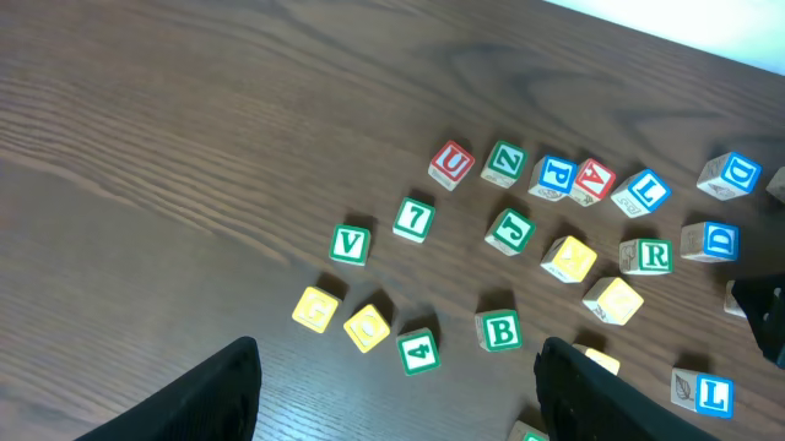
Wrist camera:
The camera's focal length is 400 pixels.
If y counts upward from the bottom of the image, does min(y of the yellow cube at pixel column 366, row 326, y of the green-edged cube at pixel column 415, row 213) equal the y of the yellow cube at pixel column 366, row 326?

Yes

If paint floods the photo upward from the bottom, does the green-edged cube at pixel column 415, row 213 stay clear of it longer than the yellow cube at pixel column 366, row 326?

Yes

